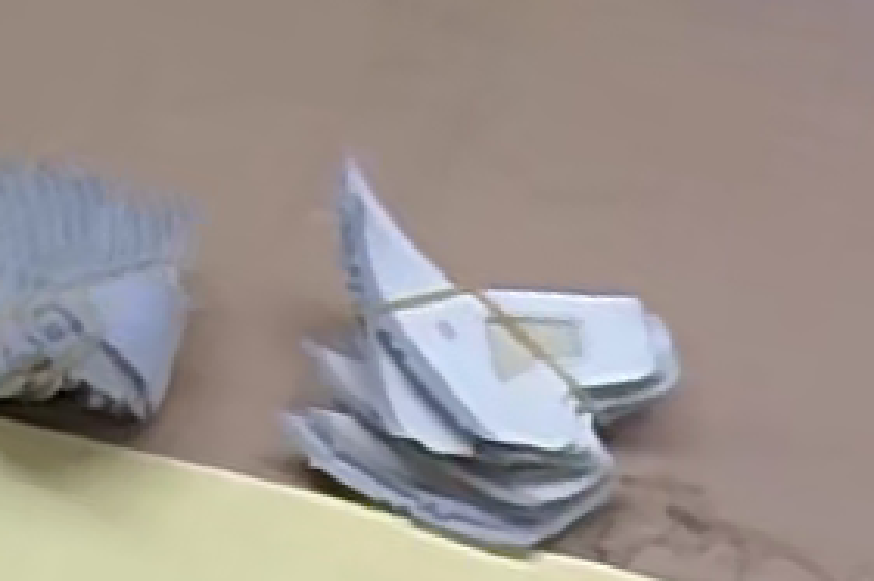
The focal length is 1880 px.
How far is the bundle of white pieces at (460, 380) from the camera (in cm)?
46.6
